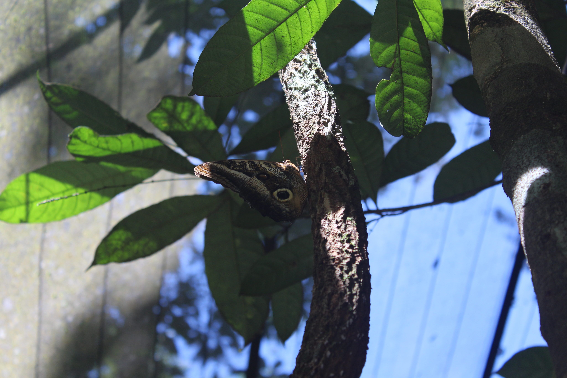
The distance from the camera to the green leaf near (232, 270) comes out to 412 millimetres.
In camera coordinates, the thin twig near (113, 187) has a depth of 393 millimetres.
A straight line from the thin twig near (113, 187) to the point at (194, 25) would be 272 millimetres long.
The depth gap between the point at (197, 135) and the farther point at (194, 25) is 199 millimetres.
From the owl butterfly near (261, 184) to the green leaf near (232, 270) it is 149 millimetres.
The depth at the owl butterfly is 287 millimetres.
